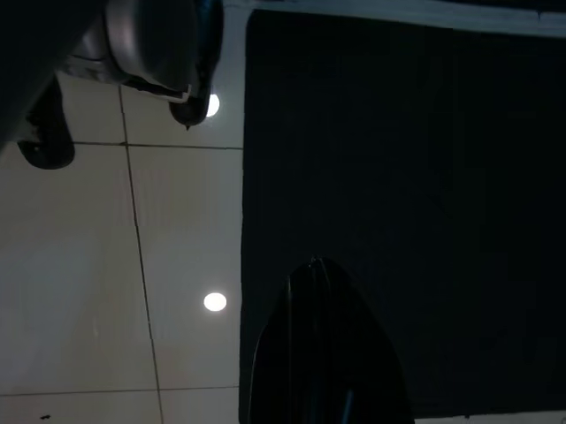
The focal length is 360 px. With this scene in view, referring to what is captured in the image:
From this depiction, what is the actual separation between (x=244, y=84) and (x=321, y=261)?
0.536 metres

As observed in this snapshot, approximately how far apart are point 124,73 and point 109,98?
37.0 centimetres

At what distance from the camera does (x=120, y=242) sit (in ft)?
2.214

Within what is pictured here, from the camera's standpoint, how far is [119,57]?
249 mm

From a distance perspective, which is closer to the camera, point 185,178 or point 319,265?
point 319,265

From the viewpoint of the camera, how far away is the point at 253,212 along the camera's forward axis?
0.654 meters

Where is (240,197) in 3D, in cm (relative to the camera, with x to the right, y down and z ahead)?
(-7.8, -1.6, 65.0)

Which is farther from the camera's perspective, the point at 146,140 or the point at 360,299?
the point at 146,140

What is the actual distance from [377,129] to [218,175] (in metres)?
0.289

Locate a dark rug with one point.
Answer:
(398, 177)

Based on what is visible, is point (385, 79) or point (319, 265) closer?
point (319, 265)

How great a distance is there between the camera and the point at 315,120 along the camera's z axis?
60.9 centimetres

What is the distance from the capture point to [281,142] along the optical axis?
61.8 cm

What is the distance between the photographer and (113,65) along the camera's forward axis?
0.824 ft

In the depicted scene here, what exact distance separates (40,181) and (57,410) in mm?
570

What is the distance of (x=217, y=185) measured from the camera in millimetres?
647

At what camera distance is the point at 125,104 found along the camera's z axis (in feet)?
1.925

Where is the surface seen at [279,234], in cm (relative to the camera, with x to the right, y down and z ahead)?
(-0.6, 5.3, 66.8)
